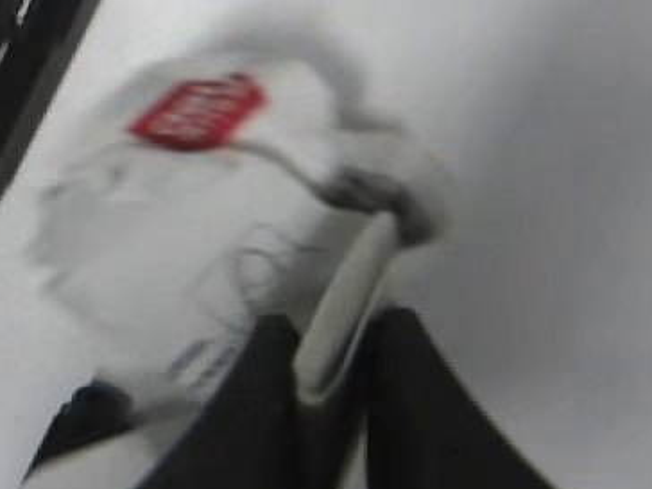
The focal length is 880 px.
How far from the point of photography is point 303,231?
0.128 metres

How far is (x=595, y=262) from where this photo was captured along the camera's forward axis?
133 mm

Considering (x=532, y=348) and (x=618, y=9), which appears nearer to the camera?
(x=618, y=9)

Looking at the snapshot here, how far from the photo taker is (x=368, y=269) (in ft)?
0.396

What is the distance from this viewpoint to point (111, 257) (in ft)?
0.439

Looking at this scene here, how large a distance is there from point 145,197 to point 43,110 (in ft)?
0.066

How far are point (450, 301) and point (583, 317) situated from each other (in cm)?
2.1

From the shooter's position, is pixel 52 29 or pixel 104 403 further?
pixel 104 403

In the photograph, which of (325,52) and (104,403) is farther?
(104,403)

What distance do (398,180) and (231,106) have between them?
27 millimetres

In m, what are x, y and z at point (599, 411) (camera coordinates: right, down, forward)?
(0.044, 0.027, 0.143)

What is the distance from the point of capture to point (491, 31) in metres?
0.121

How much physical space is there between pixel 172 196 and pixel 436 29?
0.045 meters

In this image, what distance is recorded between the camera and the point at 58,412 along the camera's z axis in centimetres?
14.7

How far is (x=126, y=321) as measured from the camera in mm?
139

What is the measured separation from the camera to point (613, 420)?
144 mm

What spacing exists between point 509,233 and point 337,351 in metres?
0.036

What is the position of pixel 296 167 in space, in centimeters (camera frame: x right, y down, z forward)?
(-0.4, -1.1, 12.4)

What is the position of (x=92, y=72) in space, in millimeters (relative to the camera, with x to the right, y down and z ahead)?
(-34, -25, 128)

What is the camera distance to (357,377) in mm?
117
